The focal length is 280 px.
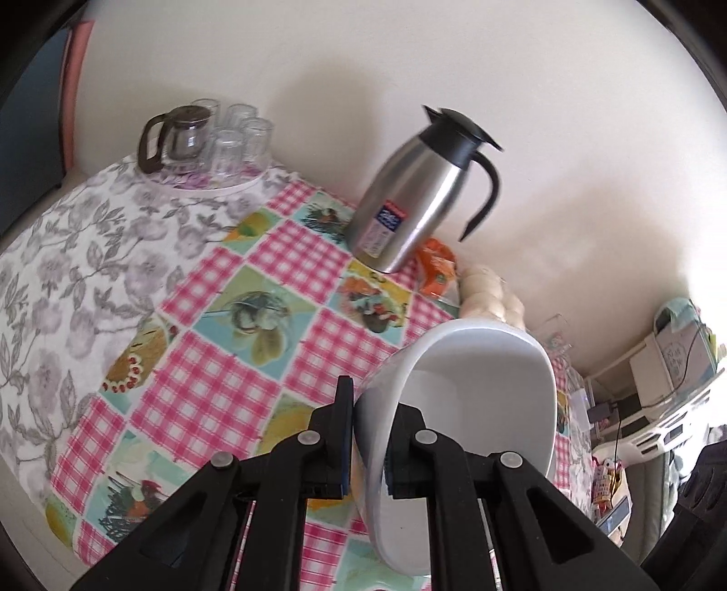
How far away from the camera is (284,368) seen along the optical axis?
0.293 metres

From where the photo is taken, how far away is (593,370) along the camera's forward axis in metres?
0.673

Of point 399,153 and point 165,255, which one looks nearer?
point 165,255

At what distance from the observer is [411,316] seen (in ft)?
1.406

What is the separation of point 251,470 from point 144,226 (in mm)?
393

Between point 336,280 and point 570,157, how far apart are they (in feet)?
1.613

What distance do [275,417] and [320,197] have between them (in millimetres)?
398

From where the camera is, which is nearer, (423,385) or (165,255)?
(423,385)

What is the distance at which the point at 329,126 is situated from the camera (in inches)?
17.82

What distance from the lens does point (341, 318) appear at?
1.204 feet

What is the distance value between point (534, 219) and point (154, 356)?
2.152 feet

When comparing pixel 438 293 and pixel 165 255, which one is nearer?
pixel 165 255

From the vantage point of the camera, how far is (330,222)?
469mm

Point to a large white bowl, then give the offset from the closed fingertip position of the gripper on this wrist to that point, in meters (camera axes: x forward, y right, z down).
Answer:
(477,409), offset (0.019, 0.069, 0.023)

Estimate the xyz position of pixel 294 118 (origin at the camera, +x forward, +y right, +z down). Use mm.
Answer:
(452, -137, -392)

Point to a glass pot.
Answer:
(184, 142)

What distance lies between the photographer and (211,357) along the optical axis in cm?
25.9

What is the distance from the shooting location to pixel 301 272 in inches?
14.73

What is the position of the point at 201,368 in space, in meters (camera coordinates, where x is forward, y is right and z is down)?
(0.248, -0.165, 0.057)
